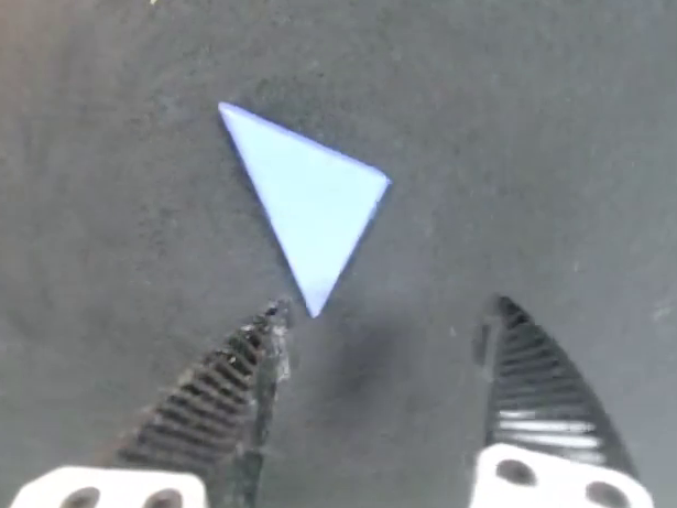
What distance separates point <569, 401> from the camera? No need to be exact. It's 4 inches away.
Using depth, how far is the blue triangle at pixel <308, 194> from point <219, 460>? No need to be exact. Close to 3 inches.
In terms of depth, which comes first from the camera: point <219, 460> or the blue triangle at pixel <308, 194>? Should be point <219, 460>.
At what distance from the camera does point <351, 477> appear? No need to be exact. I'd estimate 8 inches.
